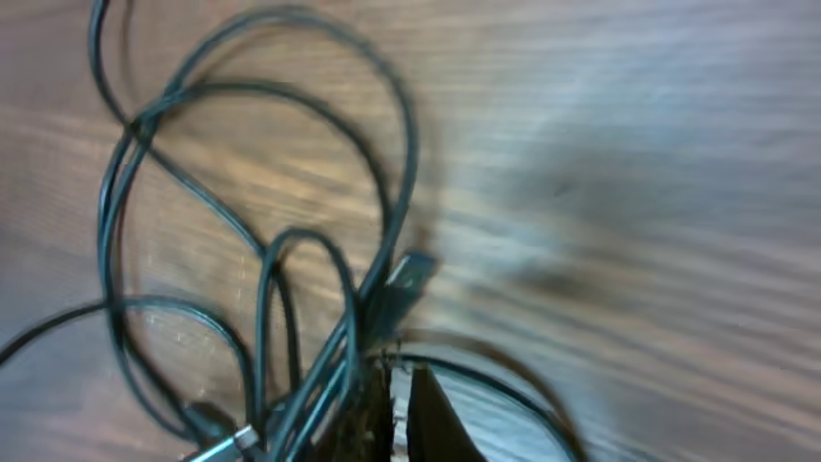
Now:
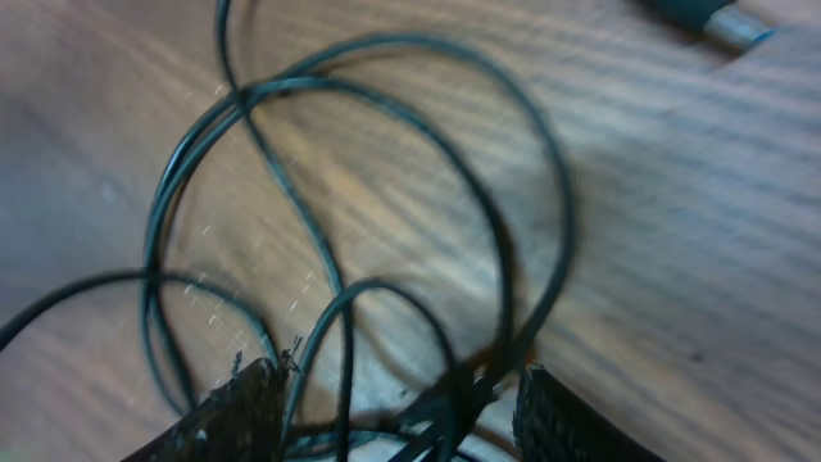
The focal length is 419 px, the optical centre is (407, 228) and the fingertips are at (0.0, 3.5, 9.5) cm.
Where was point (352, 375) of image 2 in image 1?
[295, 327]
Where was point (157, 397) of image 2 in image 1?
[157, 429]
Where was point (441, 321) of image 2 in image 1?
[338, 246]
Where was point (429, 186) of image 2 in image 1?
[307, 141]
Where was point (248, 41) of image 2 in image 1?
[128, 83]
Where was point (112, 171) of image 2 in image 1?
[57, 242]
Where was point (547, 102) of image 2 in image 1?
[368, 32]
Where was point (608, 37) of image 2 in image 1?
out of view
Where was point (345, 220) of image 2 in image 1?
[254, 199]
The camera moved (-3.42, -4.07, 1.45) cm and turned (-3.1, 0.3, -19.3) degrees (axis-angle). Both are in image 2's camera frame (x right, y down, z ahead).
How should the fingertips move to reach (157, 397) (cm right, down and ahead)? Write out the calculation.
In image 1: (157, 429)
Lens distortion: small
With the camera's turn undone = (157, 429) rotated by (3.1, -0.3, 19.3) degrees = (111, 311)
Shift in y = 311 − 397 = -86 px
Pixels from centre = 311 − 228 = 83 px
Depth = (focal length × move down − pixels from centre × move ahead) ÷ shift = (419 × (-4.07) − 83 × 1.45) ÷ (-86) = (-1705.33 − 120.35) ÷ (-86) = -1825.68 ÷ (-86) = 21.2 cm
Right of the camera ≈ -12.8 cm
Down from the camera ≈ 8.7 cm
Offset = (right, down, depth) − fingertips = (-12.8, 8.7, 21.2) − (0.0, 3.5, 9.5) = (-12.8, 5.2, 11.7) cm
Between the fingers? no
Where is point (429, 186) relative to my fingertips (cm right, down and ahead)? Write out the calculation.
In image 1: (307, 141)
Lens distortion: small
With the camera's turn undone = (307, 141) rotated by (3.1, -0.3, 19.3) degrees = (342, 88)
Shift in y = 88 − 186 = -98 px
Pixels from centre = 88 − 228 = -140 px
Depth = (focal length × move down − pixels from centre × move ahead) ÷ shift = (419 × (-4.07) − (-140) × 1.45) ÷ (-98) = (-1705.33 − (-203)) ÷ (-98) = -1502.33 ÷ (-98) = 15.3 cm
Right of the camera = (x − centre x) × depth ÷ focal length = (429 − 407) × 15.3 ÷ 419 = 0.8 cm
Down from the camera = (y − centre y) × depth ÷ focal length = (186 − 228) × 15.3 ÷ 419 = -1.5 cm
Offset = (right, down, depth) − fingertips = (0.8, -1.5, 15.3) − (0.0, 3.5, 9.5) = (0.8, -5.0, 5.8) cm
Between the fingers? no
